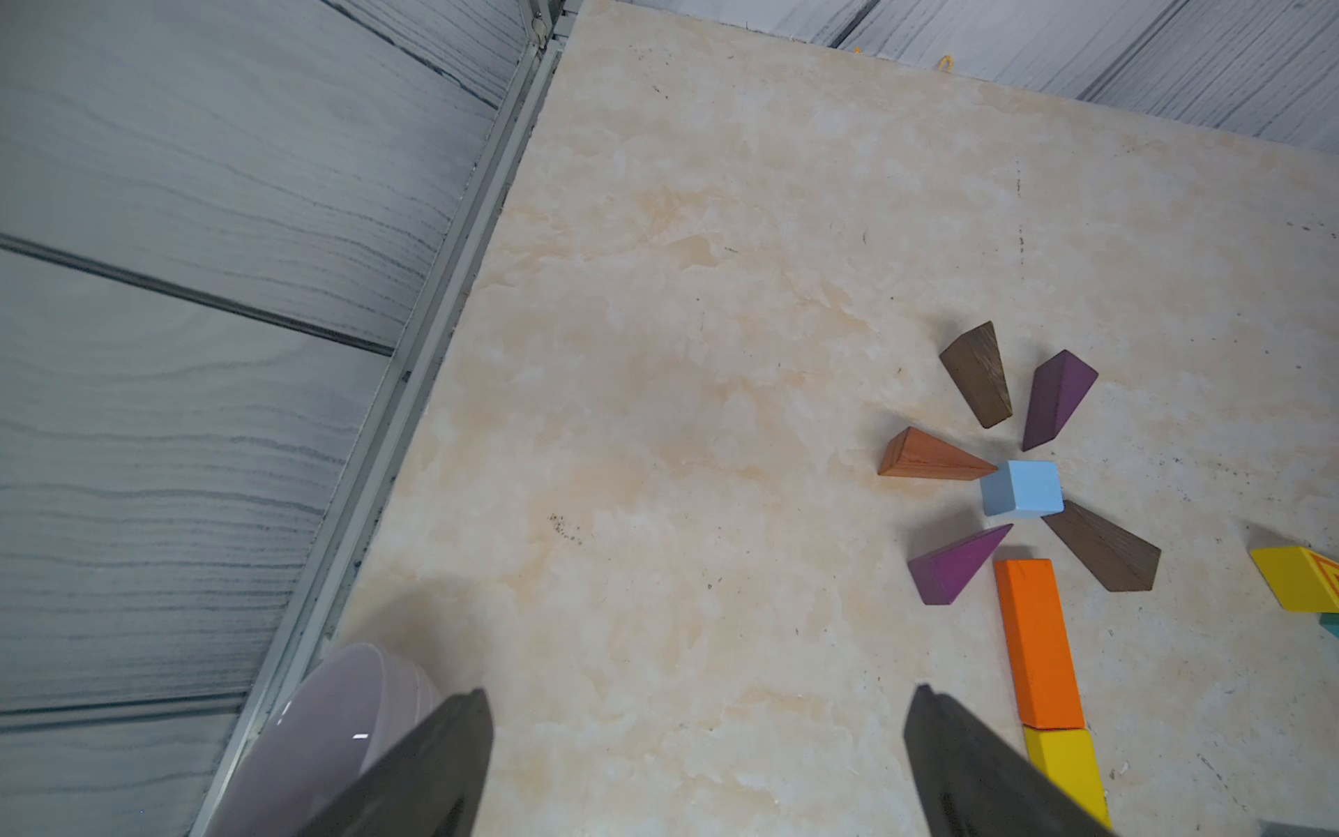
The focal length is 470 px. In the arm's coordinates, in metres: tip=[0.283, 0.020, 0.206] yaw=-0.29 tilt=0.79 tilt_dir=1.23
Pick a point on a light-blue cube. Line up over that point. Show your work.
Light-blue cube: pixel (1023, 486)
Going straight down, the gripper lands at: (671, 642)
Offset right in the image ≈ 0.211 m
Offset up in the image ≈ 0.083 m
Image right, in the arm's axes = (cos(yaw), sin(yaw)) = (cos(-0.29), sin(-0.29)) = (0.958, -0.286)
Image up, in the arm's axes = (-sin(yaw), cos(yaw)) = (0.286, 0.958)
Move = offset right × image right + offset up × image up = 0.211 × (0.958, -0.286) + 0.083 × (0.286, 0.958) = (0.226, 0.019) m
Target = tip + move = (0.283, 0.020) + (0.226, 0.019) = (0.509, 0.039) m
Distance to move = √(0.226² + 0.019²) = 0.227 m
Lined up to begin with (within 0.02 m)? 0.227 ≥ 0.02, so no
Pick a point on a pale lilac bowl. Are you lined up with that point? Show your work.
Pale lilac bowl: pixel (334, 725)
Going straight down, the gripper lands at: (671, 642)
Offset right in the image ≈ -0.181 m
Offset up in the image ≈ -0.036 m
Image right, in the arm's axes = (cos(yaw), sin(yaw)) = (cos(-0.29), sin(-0.29)) = (0.958, -0.286)
Image up, in the arm's axes = (-sin(yaw), cos(yaw)) = (0.286, 0.958)
Move = offset right × image right + offset up × image up = -0.181 × (0.958, -0.286) + (-0.036) × (0.286, 0.958) = (-0.184, 0.017) m
Target = tip + move = (0.283, 0.020) + (-0.184, 0.017) = (0.099, 0.037) m
Distance to move = √((-0.184)² + 0.017²) = 0.185 m
Lined up (within 0.02 m)? 0.185 ≥ 0.02, so no
